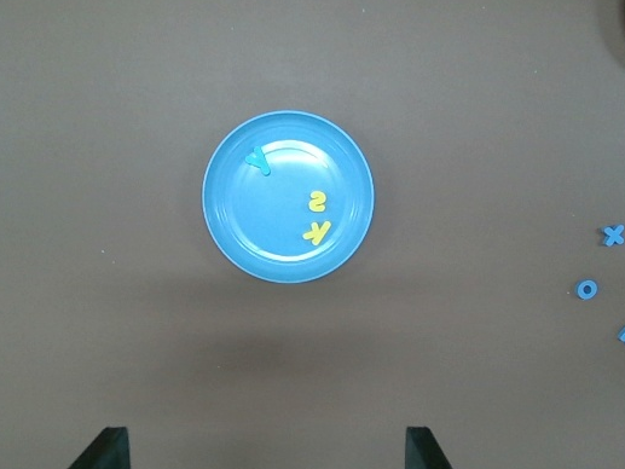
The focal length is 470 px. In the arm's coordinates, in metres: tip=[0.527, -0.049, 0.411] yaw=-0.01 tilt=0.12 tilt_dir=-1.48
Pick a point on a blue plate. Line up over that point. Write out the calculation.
Blue plate: pixel (288, 181)
Going straight down, the gripper lands at: (285, 240)
Gap right in the picture ≈ 0.005 m
Gap up in the picture ≈ 0.069 m
Picture right, in the arm's axes = (cos(yaw), sin(yaw)) = (cos(-0.01), sin(-0.01)) = (1.000, -0.010)
Picture up, in the arm's axes = (-sin(yaw), cos(yaw)) = (0.010, 1.000)
Move = gap right * picture right + gap up * picture up = 0.005 * (1.000, -0.010) + 0.069 * (0.010, 1.000) = (0.006, 0.069) m
New position = tip + move = (0.527, -0.049) + (0.006, 0.069) = (0.533, 0.020) m
Distance to move = sqrt(0.006^2 + 0.069^2) = 0.069 m
Lined up to begin with (within 0.02 m)? 0.069 >= 0.02, so no
